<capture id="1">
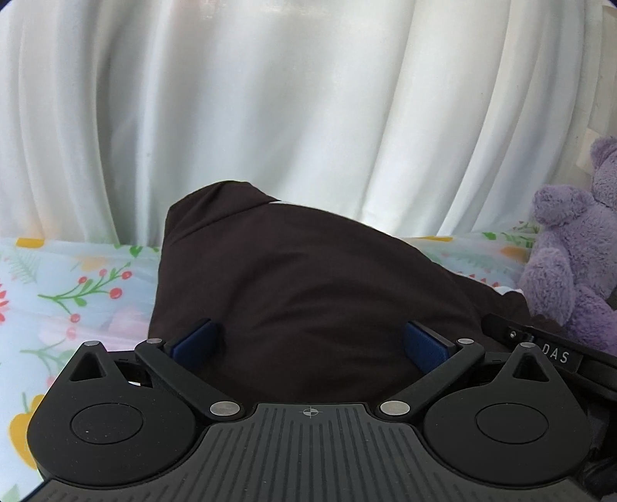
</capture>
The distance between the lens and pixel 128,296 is 23.3 cm.
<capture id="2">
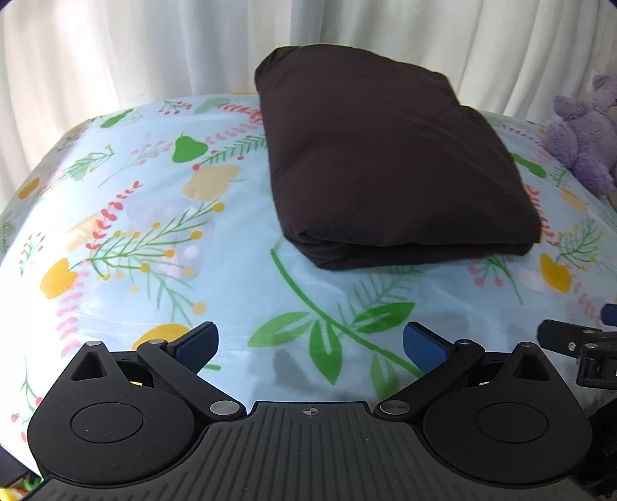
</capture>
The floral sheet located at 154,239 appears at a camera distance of 27.9 cm.
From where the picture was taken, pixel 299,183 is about 23.2 cm away.
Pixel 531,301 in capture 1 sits 23.4 cm from the camera.
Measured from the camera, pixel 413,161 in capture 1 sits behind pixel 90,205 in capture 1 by 8.3 cm.
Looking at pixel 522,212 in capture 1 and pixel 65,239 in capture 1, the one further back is pixel 522,212 in capture 1.
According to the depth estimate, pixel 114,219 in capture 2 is 29.6 cm from the camera.
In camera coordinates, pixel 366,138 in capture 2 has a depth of 23.8 cm.
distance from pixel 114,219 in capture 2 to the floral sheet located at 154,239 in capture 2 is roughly 8.2 cm
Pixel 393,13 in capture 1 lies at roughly 24.9 cm from the camera.
